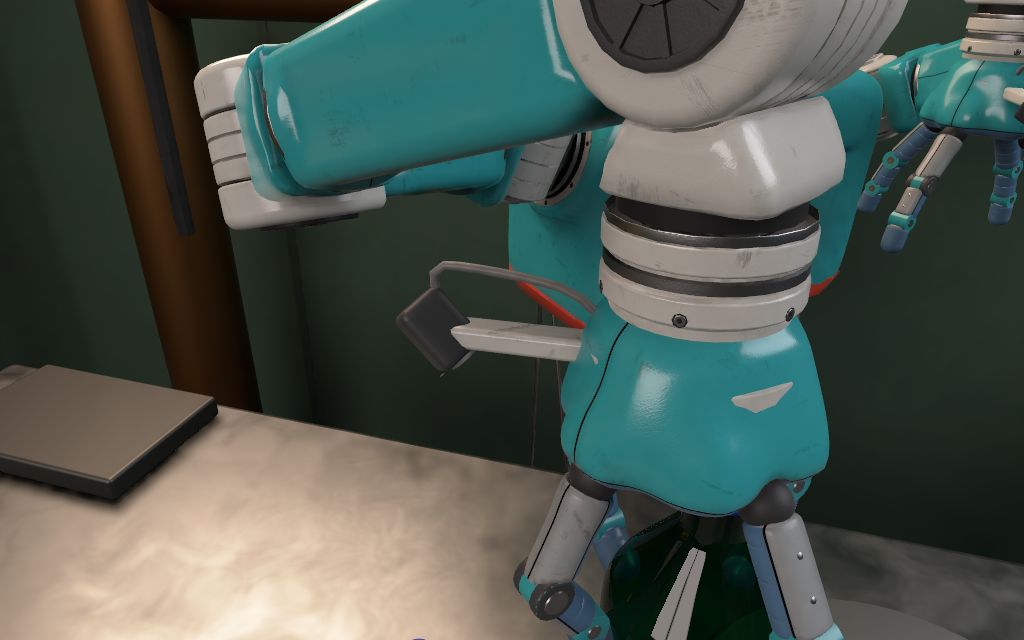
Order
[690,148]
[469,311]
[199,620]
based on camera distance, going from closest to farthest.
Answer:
[690,148]
[199,620]
[469,311]

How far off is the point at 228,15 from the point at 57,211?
3.634 feet

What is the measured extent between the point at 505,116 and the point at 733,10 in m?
0.07

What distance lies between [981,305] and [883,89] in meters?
0.68

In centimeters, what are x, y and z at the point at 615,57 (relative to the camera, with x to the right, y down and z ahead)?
(2.4, -6.0, 15.2)

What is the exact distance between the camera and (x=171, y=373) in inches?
57.22

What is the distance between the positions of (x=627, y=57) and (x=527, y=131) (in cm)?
4.6

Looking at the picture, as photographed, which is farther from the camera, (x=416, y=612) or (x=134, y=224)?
(x=134, y=224)

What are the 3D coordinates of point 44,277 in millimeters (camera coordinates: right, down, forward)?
(-1402, -127, 1986)

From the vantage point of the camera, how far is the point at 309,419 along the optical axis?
1.93 m

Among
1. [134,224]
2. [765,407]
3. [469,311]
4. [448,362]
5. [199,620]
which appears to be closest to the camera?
[765,407]

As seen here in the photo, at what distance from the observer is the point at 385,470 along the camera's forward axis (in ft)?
2.48

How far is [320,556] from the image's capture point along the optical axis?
25.21 inches

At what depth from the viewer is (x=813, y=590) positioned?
0.609 ft

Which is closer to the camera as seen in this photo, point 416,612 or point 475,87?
point 475,87

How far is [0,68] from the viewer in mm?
1699

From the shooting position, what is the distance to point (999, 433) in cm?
138.8

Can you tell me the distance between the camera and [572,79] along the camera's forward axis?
17.1 cm

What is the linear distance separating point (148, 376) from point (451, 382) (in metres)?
1.02

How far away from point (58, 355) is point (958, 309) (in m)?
2.48

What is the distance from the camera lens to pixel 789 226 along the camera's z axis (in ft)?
0.55

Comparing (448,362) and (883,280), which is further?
(883,280)

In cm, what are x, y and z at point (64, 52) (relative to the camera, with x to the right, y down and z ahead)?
(-109.8, -65.6, 162.5)
